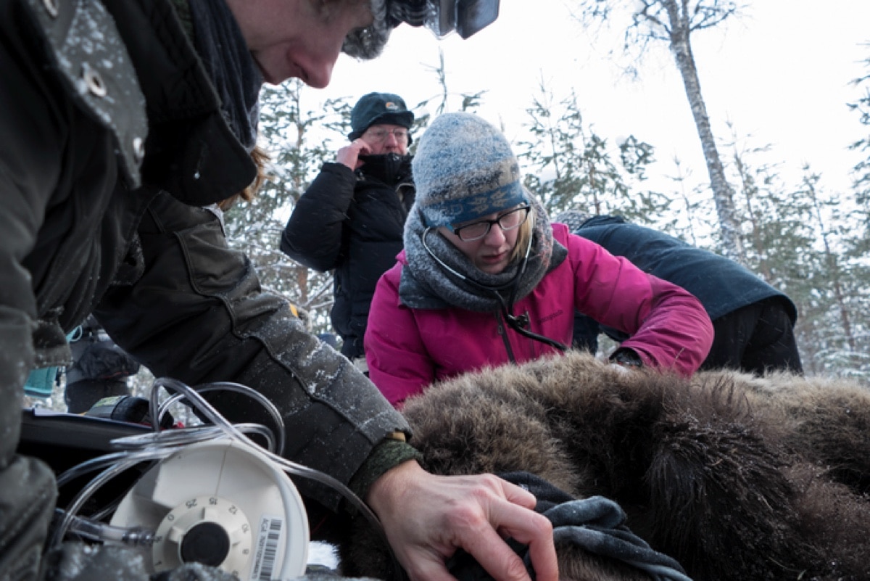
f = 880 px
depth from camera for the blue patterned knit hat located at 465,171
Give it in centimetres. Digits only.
167.5

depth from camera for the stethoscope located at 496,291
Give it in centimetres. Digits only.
167.2

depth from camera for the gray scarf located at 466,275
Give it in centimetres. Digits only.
167.5

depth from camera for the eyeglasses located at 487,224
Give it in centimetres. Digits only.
169.8

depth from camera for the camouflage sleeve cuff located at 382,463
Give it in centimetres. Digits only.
106.6

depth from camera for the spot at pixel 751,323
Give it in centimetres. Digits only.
187.8

